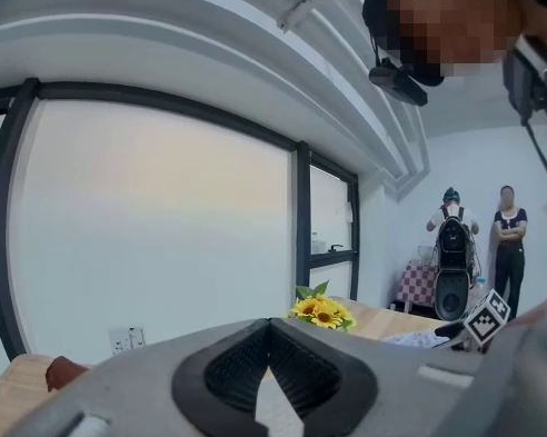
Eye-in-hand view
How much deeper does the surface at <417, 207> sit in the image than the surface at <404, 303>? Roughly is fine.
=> 32 cm
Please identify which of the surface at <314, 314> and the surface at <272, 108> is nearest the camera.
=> The surface at <314, 314>
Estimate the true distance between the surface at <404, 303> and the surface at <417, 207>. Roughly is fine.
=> 136 cm
